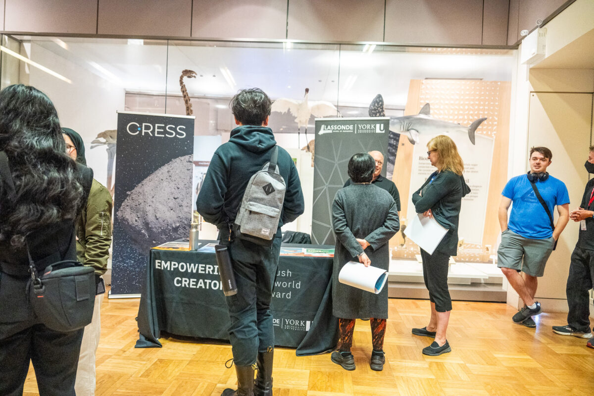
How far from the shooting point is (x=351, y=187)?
2.42 metres

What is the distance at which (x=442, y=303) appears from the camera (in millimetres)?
2711

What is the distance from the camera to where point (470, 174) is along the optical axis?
4.44 meters

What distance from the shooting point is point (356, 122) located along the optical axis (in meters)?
3.65

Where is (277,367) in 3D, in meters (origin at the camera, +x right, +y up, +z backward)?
(-0.12, -1.08, -2.48)

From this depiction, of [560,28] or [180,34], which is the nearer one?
[560,28]

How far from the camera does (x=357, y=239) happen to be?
7.84ft

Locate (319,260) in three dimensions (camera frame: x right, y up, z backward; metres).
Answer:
(0.16, -0.43, -2.70)

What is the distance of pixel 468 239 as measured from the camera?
446 centimetres

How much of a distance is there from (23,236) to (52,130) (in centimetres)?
30

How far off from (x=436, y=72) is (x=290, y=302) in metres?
3.24

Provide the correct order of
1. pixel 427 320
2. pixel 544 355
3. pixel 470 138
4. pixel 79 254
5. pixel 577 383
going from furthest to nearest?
pixel 470 138 > pixel 427 320 > pixel 544 355 > pixel 577 383 > pixel 79 254

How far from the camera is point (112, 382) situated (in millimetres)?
2197

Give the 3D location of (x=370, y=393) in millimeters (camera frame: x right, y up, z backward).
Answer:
(412, -1094, -2180)

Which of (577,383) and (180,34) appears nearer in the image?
(577,383)

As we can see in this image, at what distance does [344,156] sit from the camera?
3678mm

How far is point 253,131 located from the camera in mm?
1802

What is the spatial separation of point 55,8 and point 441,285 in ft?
16.6

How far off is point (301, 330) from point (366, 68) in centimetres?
308

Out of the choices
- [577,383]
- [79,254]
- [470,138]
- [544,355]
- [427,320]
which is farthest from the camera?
[470,138]

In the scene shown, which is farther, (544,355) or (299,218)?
(299,218)

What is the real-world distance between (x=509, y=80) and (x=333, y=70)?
200cm

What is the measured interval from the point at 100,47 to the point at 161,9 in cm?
85
